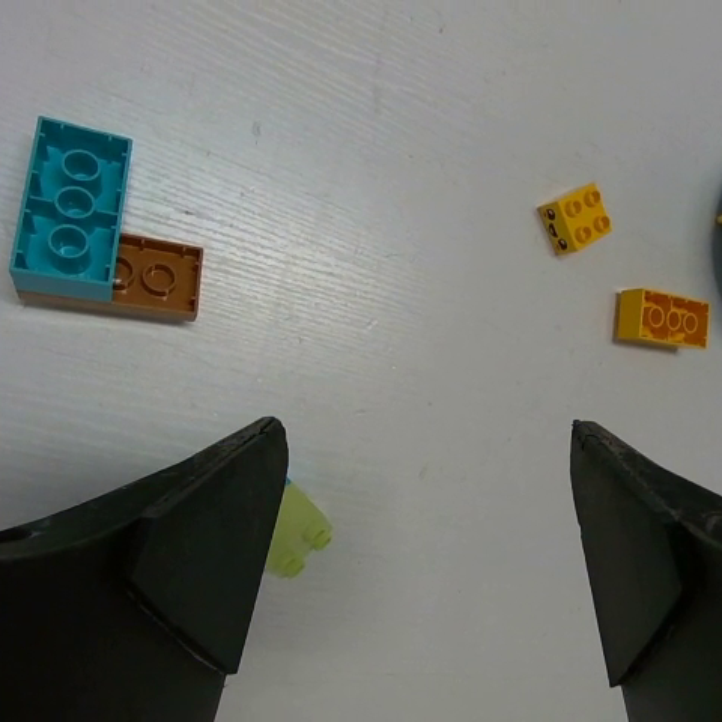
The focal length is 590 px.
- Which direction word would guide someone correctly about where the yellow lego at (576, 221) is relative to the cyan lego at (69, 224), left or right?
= right
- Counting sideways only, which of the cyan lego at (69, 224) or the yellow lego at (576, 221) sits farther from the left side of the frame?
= the yellow lego
